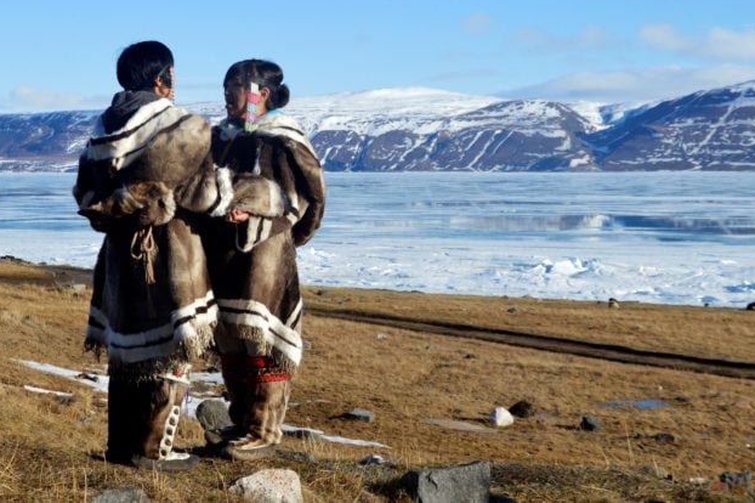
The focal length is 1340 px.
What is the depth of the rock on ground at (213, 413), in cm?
1175.8
